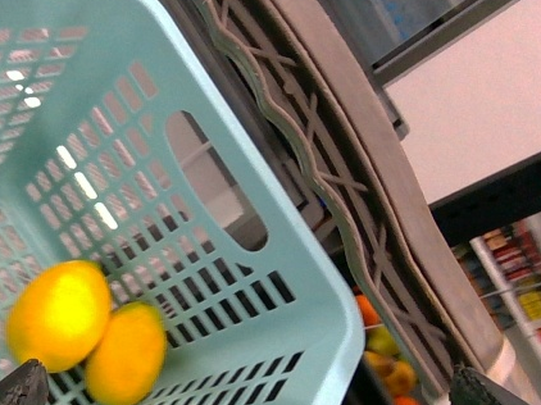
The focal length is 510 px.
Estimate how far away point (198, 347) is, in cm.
40.2
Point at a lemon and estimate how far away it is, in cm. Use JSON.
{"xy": [59, 315], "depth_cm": 34.8}
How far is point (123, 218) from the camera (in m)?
0.385
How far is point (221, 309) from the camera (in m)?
0.384
